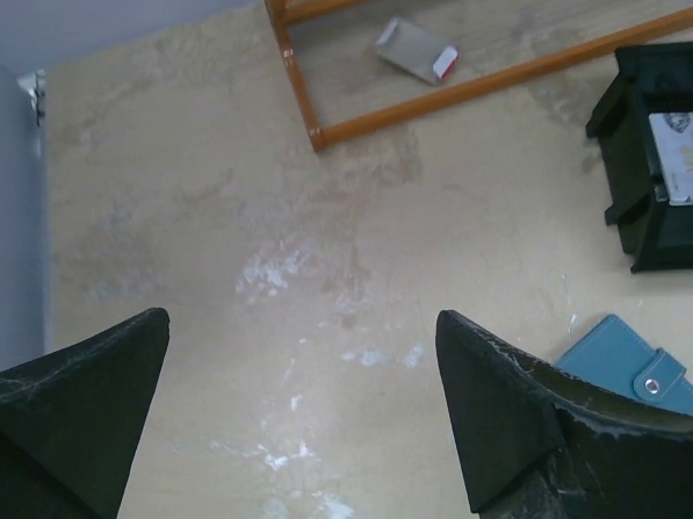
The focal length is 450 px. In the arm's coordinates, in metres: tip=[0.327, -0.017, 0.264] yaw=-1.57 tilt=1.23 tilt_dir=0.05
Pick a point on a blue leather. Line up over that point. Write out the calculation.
Blue leather: at (612, 357)
Spot straight below the gripper: (360, 386)
Offset right in the picture ≈ 0.197 m
Offset up in the picture ≈ 0.017 m
Picture right, in the arm's axes = (cos(yaw), sin(yaw)) = (cos(-1.57), sin(-1.57)) = (0.001, -1.000)
Picture up, in the arm's axes = (-sin(yaw), cos(yaw)) = (1.000, 0.001)
Move = offset right * picture right + offset up * picture up = 0.197 * (0.001, -1.000) + 0.017 * (1.000, 0.001) = (0.017, -0.197) m
Goal = tip + move = (0.327, -0.017) + (0.017, -0.197) = (0.344, -0.214) m
Distance to move = sqrt(0.017^2 + (-0.197)^2) = 0.198 m
Lined up before moving (within 0.02 m)? 0.198 >= 0.02, so no
